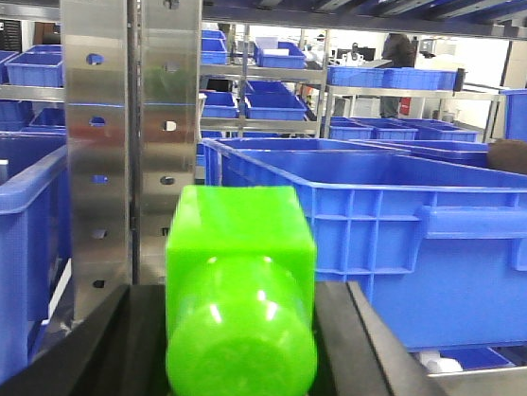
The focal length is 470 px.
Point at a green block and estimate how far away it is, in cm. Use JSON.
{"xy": [240, 288], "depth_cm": 8.3}
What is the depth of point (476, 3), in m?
1.06
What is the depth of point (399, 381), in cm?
7.9
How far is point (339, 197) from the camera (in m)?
0.41
